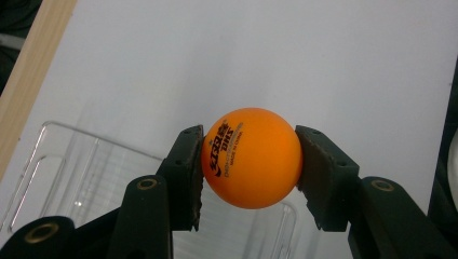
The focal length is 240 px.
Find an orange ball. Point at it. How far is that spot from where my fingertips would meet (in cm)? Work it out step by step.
Where the fingertips would meet: pixel (249, 145), depth ≈ 11.4 cm
Orange ball: pixel (252, 151), depth ≈ 7.2 cm
Ahead = object depth - fingertip depth = 7.2 - 11.4 = -4.2 cm
Right of the fingertips ≈ -0.3 cm
Down from the fingertips ≈ -0.1 cm
Straight-line distance = sqrt(ahead^2 + right^2 + down^2) = sqrt((-4.2)^2 + (-0.3)^2 + (-0.1)^2) = 4.2 cm
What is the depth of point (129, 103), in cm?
31.4
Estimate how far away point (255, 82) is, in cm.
28.4
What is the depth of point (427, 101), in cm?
24.4
